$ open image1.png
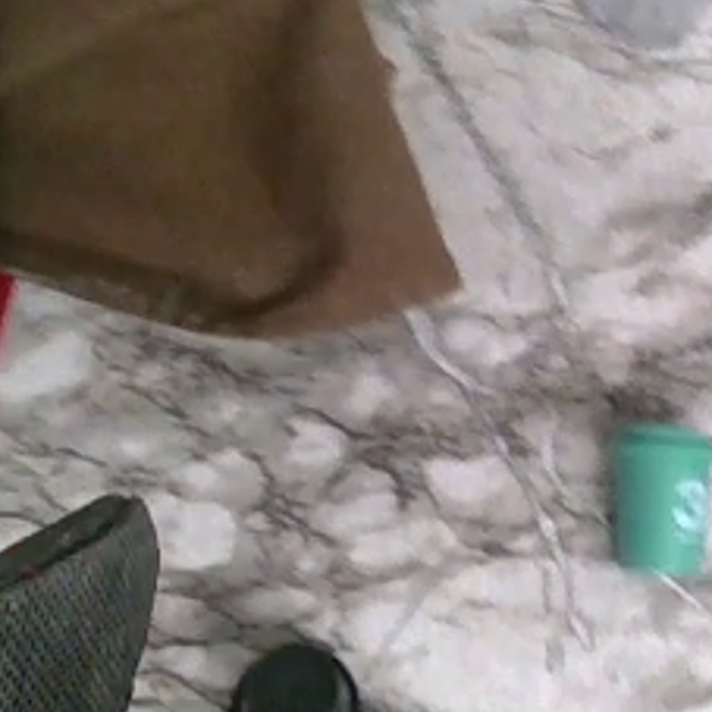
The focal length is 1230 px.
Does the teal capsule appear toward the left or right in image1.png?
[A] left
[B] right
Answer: [B]
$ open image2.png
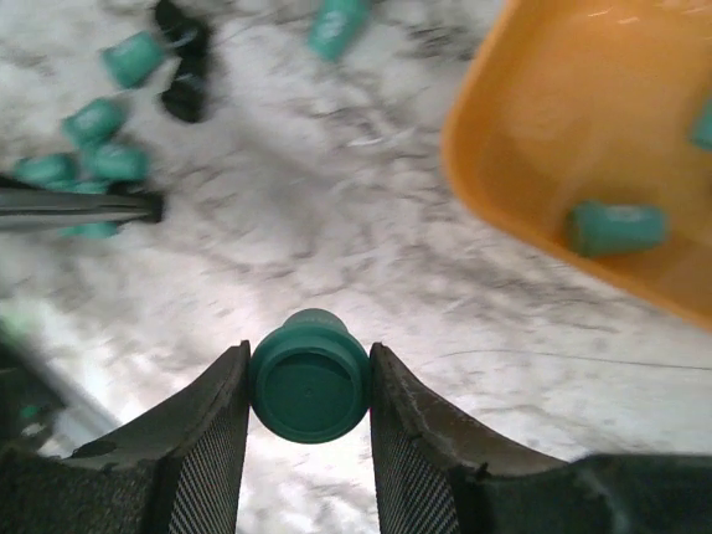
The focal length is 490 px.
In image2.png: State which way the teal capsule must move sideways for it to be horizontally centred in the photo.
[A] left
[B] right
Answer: [B]
